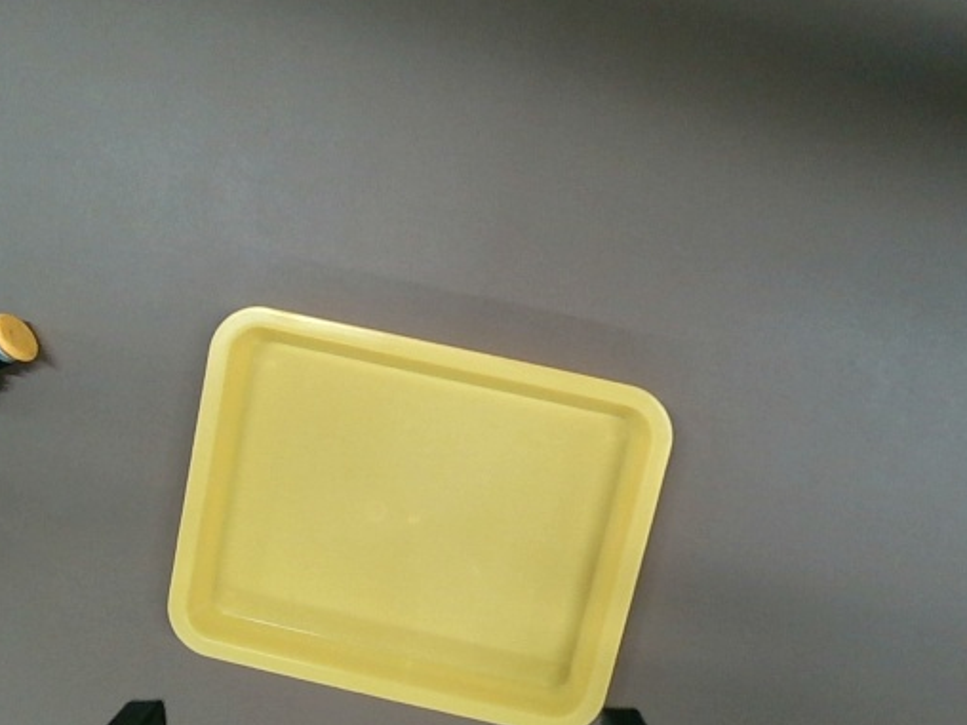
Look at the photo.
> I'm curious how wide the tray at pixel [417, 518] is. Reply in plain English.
Best guess: 33.0 centimeters.
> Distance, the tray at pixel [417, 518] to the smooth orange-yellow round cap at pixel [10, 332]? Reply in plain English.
33.2 centimeters or so.
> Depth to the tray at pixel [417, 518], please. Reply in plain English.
Its depth is about 56.1 centimeters.
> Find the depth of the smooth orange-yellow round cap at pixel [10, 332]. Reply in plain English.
Estimated at 54.1 centimeters.
